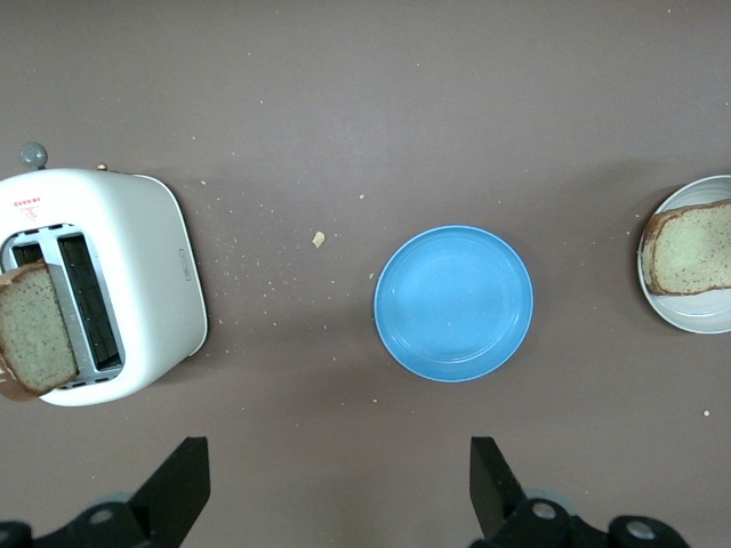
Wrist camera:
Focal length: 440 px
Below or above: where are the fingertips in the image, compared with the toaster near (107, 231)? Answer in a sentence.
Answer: The fingertips appear below the toaster near (107, 231) in the image.
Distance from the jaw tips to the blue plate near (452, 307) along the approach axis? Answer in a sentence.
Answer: Along the tool axis, the blue plate near (452, 307) sits beyond the tool tip by 40.4 cm.
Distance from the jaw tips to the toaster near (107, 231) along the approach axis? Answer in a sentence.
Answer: Along the tool axis, the toaster near (107, 231) sits beyond the tool tip by 23.7 cm.
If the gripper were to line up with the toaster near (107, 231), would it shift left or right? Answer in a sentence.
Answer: To center on the toaster near (107, 231), the arm must translate left.
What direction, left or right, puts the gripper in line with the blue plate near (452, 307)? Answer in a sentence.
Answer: From the hand's current position, the blue plate near (452, 307) is to the right.
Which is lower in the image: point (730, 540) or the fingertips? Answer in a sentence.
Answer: In the image, point (730, 540) appears lower than the fingertips.
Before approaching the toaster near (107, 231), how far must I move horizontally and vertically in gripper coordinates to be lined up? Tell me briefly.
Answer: Move 22.4 cm left and 8.4 cm up.
